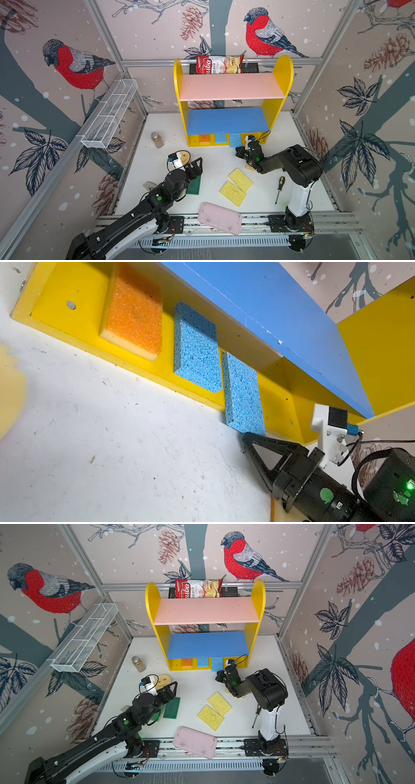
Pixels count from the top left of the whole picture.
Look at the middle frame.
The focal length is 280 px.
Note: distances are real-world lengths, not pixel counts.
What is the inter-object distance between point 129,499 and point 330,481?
0.240 meters

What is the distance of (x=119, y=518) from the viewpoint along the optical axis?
0.254 meters

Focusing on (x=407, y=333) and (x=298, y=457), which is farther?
(x=407, y=333)

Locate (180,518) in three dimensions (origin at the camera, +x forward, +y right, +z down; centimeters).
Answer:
(30.0, -2.8, 12.3)

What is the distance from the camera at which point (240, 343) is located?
1.772ft

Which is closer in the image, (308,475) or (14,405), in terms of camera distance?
(14,405)

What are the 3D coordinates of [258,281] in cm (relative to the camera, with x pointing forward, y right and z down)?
(34.0, 6.2, -12.5)

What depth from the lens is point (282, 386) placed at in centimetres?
59.3

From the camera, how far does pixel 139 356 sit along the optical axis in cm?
33.0

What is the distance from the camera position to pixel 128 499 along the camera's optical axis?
266mm

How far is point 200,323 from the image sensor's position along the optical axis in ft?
1.418

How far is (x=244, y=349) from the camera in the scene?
21.15 inches

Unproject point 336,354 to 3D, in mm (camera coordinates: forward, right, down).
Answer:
(472, 215, -60)

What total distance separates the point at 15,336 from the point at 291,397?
19.54 inches

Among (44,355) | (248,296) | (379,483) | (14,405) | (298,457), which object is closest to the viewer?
(14,405)

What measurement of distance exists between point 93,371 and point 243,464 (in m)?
0.238

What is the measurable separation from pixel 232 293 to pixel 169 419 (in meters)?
0.158

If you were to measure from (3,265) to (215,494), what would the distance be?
322 millimetres

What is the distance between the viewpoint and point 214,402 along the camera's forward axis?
15.90 inches

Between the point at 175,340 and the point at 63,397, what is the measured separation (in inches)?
6.76

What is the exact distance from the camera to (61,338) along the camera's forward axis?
27.9 centimetres

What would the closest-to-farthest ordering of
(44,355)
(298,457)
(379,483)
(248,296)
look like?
(44,355) < (248,296) < (379,483) < (298,457)

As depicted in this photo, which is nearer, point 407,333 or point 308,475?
point 308,475
